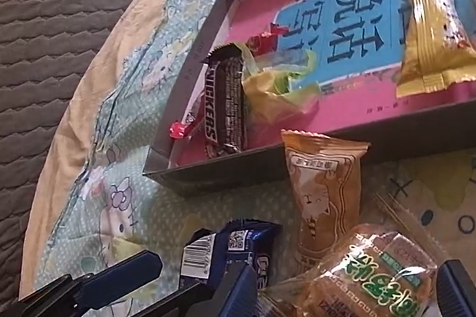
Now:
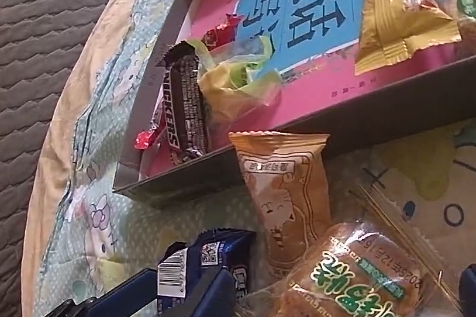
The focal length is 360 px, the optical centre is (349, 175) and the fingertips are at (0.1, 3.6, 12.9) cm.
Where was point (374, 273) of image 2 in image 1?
[395, 265]
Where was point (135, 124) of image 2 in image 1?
[170, 114]
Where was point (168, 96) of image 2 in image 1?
[211, 92]
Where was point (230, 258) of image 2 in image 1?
[256, 245]
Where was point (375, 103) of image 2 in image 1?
[405, 124]
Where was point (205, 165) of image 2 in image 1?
[242, 161]
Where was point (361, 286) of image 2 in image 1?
[383, 275]
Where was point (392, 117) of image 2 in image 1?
[421, 137]
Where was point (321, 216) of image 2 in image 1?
[351, 214]
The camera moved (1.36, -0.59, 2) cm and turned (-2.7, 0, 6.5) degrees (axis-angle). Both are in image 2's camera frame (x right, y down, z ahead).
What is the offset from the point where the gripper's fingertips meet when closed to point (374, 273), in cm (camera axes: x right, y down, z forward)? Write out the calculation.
Same point in image 1: (395, 265)
Lens distortion: small
Without the rotation = (395, 265) rotated by (2.7, 0, -6.5) degrees = (403, 242)
Shift in y = 242 - 273 = -31 px
Pixels from centre = 242 - 175 = 67 px
Depth = (focal length × move down - pixels from centre × move ahead) / shift = (360 × (-0.59) - 67 × 2) / (-31) = (-212.4 - 134) / (-31) = -346.4 / (-31) = 11.2 cm
Right of the camera = (x - centre x) × depth / focal length = (374 - 349) × 11.2 / 360 = 0.8 cm
Down from the camera = (y - centre y) × depth / focal length = (273 - 175) × 11.2 / 360 = 3.0 cm
From the fingertips = (right, down, depth) - fingertips = (0.8, 3.0, 11.2) - (0.1, 3.6, 12.9) = (0.7, -0.6, -1.7) cm
If I closed now, would that point be between the fingertips? yes
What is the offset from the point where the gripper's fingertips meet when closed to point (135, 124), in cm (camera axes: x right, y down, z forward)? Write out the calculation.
Same point in image 1: (170, 114)
Lens distortion: too large to triangulate
Depth ≈ 23.4 cm
Right of the camera ≈ -16.0 cm
Down from the camera ≈ -3.8 cm
From the fingertips = (right, down, depth) - fingertips = (-16.0, -3.8, 23.4) - (0.1, 3.6, 12.9) = (-16.1, -7.4, 10.5) cm
If I closed now, would that point be between the fingertips? no
